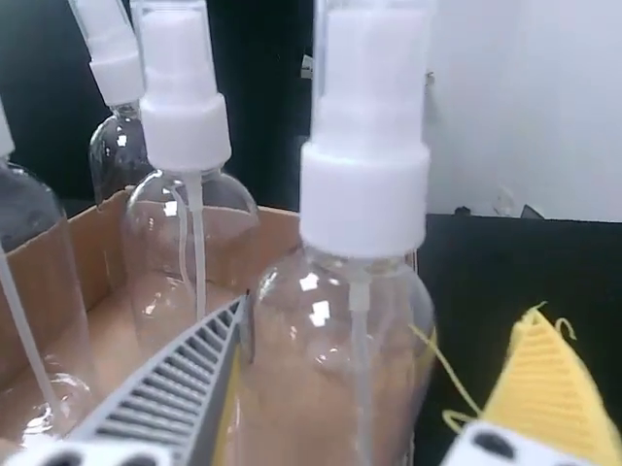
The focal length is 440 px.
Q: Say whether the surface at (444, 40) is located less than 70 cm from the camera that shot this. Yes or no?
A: no
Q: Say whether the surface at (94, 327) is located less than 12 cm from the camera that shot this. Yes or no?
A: no
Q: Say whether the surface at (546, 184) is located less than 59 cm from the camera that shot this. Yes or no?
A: no
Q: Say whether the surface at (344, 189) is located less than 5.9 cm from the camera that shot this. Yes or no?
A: no
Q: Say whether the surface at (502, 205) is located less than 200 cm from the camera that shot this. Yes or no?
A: yes
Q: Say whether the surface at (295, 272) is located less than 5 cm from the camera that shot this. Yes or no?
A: no
